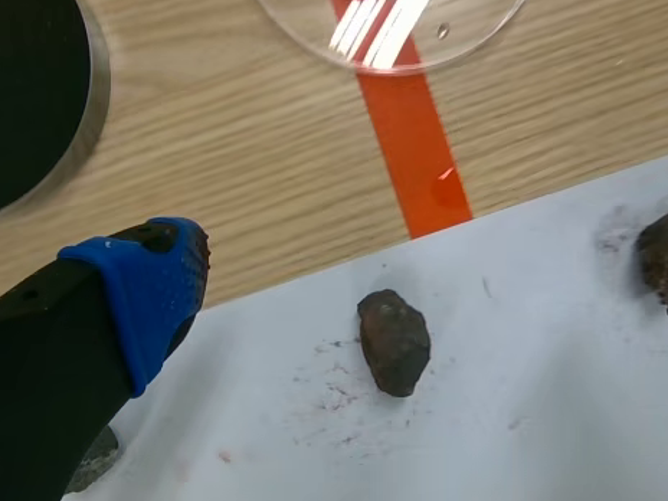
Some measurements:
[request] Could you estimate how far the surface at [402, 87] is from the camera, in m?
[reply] Somewhere near 0.17 m.
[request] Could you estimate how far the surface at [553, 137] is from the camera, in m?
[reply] Somewhere near 0.17 m.
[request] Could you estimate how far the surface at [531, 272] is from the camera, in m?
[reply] Somewhere near 0.17 m.
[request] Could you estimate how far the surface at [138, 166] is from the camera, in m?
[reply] Somewhere near 0.17 m.
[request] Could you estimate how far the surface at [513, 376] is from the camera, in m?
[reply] Somewhere near 0.17 m.
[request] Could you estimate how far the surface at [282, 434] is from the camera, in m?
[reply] Somewhere near 0.17 m.
